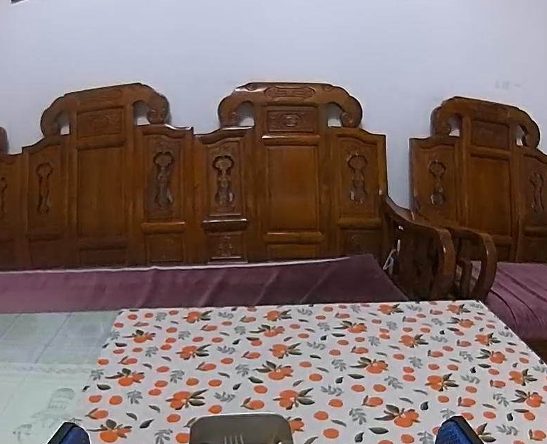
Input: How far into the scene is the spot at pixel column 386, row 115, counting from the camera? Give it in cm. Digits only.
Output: 159.6
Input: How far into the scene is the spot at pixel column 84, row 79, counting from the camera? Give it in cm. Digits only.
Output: 151.2
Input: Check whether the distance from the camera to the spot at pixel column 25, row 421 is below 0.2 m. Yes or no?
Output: No.
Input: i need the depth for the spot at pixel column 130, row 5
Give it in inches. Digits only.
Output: 57.6
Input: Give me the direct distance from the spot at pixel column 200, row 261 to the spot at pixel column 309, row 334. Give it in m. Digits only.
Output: 0.807
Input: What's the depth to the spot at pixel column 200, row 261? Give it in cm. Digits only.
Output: 153.5
